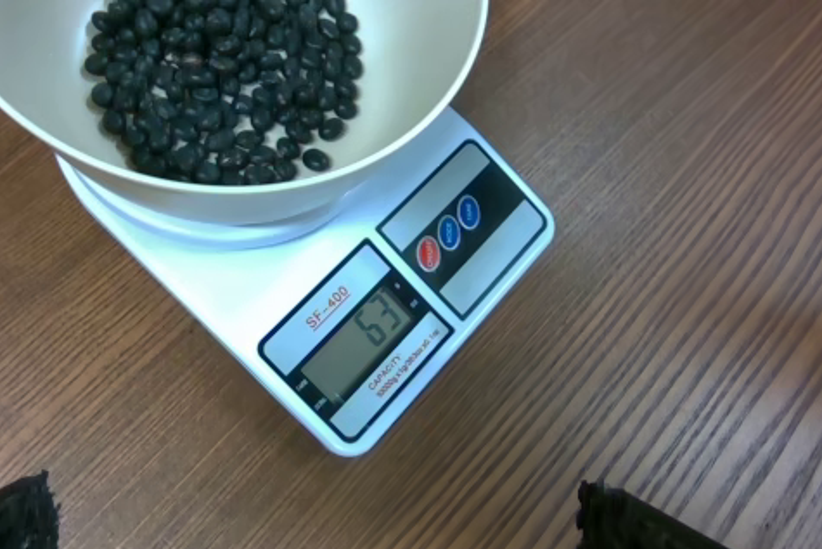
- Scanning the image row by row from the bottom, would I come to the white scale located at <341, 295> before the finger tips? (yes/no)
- no
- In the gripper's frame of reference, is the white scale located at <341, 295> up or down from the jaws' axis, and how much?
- down by 2.4 cm
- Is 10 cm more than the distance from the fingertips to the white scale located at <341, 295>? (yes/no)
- no
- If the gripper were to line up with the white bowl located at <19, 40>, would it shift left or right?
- left
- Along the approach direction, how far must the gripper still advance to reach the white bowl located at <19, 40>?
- 13.9 cm
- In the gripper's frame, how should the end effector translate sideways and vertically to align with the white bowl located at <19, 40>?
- left by 10.5 cm; up by 7.2 cm
